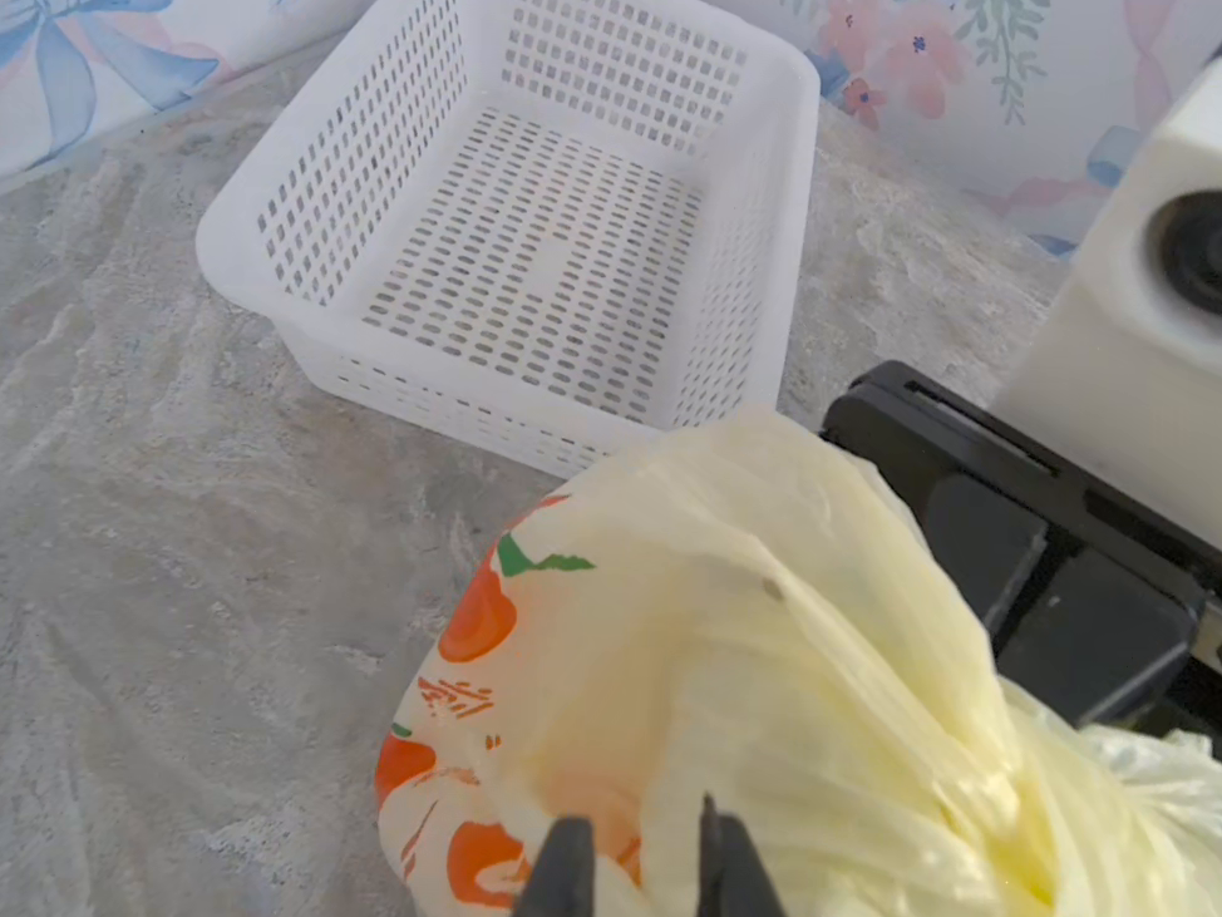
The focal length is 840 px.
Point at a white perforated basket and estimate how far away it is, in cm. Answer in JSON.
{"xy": [504, 222], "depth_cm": 54.5}
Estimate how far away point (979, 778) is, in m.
0.097
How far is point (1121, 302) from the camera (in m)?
0.122
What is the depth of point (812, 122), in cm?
52.4
